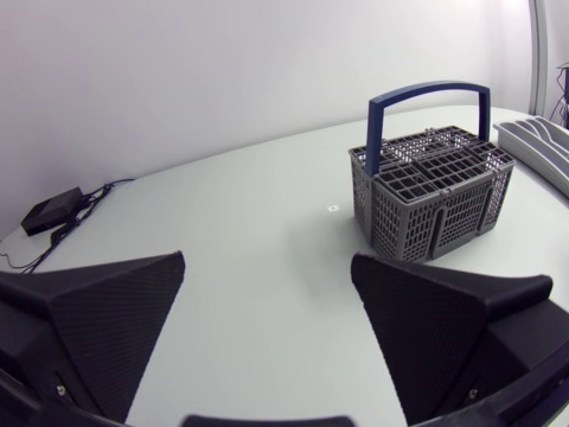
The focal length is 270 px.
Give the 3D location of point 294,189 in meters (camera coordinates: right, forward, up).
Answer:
(0.020, 0.529, 0.048)

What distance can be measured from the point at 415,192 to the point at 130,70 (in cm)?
72.0

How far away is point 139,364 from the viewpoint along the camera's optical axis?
67 millimetres

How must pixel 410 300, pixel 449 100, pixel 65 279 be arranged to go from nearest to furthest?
pixel 65 279 < pixel 410 300 < pixel 449 100

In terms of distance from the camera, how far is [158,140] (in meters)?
0.70

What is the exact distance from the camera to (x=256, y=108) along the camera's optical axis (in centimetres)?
70.9

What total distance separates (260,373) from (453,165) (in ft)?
1.09

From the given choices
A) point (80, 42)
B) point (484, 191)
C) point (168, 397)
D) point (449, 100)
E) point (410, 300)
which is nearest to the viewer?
point (410, 300)

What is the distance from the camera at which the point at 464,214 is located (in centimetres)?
29.1

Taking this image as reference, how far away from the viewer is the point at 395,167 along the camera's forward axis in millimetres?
305

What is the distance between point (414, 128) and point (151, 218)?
714mm

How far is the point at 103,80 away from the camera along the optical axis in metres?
0.55

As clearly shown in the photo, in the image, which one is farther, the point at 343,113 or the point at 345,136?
the point at 343,113

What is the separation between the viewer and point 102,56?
0.51 m

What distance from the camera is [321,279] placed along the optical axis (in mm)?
348

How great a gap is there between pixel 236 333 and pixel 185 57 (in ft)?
2.13

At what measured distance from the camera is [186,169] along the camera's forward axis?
70.9 cm

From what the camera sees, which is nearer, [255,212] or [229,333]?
[229,333]

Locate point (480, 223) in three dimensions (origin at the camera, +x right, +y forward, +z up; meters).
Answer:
(0.289, 0.319, -0.021)

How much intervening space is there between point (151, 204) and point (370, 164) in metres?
0.51

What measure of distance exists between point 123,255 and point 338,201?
0.42 m

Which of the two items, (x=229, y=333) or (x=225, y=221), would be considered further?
(x=225, y=221)

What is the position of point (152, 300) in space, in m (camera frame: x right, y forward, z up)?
(-0.042, 0.077, -0.029)
